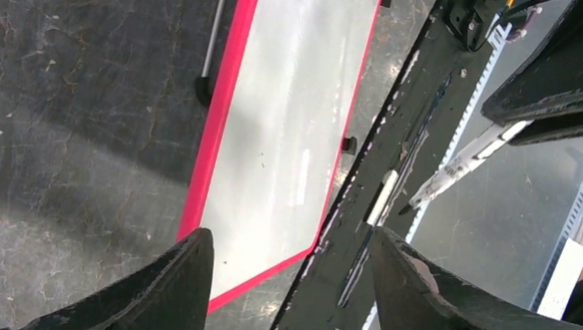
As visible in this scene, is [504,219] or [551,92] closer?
[551,92]

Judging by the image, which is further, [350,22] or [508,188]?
[508,188]

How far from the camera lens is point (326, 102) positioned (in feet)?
1.09

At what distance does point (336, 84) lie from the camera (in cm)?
35.4

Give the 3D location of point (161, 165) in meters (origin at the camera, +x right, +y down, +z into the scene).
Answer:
(-0.109, 0.001, 0.362)

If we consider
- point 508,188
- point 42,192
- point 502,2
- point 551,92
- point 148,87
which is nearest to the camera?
point 551,92

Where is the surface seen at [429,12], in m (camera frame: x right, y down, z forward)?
(0.161, -0.178, 0.507)

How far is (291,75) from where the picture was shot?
24.1 cm

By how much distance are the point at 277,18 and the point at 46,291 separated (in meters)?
0.28

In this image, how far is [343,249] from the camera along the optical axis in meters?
0.48

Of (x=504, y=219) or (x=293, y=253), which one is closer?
(x=293, y=253)

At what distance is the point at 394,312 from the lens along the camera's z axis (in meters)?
0.11

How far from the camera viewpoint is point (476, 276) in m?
0.62

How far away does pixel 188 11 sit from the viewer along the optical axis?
35.9 centimetres

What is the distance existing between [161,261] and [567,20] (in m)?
0.17

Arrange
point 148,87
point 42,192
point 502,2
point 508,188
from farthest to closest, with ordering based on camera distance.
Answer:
point 508,188
point 502,2
point 148,87
point 42,192

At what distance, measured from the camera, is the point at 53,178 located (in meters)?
0.32

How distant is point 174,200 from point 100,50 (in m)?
0.13

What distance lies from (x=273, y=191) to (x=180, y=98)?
0.15 meters

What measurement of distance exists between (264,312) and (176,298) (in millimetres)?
354

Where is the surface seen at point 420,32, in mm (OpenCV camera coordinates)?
(150, -154, 504)

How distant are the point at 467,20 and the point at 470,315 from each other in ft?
1.74

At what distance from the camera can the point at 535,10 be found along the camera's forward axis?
601 mm
